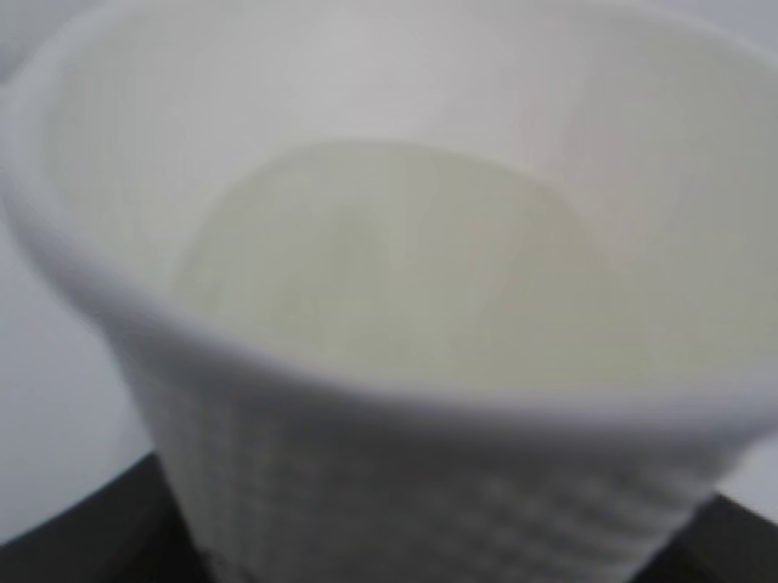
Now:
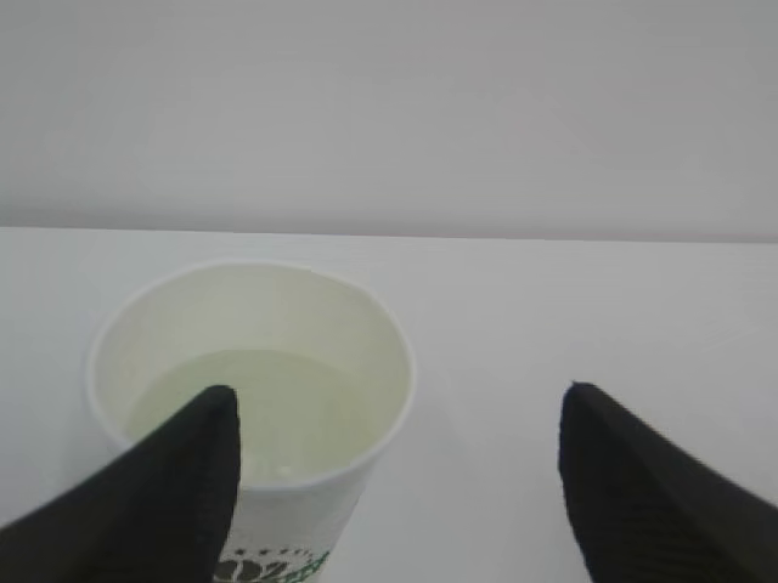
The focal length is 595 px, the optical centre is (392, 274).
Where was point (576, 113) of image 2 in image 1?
out of view
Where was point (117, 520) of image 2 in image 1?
on the gripper
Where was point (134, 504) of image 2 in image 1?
on the gripper
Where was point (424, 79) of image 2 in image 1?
out of view
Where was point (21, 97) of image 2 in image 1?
out of view
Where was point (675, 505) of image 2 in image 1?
on the gripper
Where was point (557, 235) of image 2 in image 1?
out of view
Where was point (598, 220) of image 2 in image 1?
out of view
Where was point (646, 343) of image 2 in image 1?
out of view
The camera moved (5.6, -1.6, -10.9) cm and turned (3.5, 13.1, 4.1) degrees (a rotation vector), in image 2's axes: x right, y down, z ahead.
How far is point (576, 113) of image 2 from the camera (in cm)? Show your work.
Match in image 1: out of view, so can't triangulate
Depth ≈ 52.0 cm
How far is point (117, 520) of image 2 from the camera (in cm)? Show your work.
Match in image 1: it moves with the camera, so can't triangulate
Depth ≈ 7.1 cm
